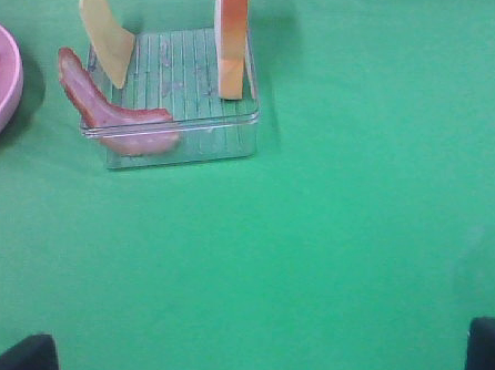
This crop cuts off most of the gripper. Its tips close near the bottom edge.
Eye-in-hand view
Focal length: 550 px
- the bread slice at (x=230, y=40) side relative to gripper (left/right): left
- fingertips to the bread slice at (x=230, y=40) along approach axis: 353 millimeters
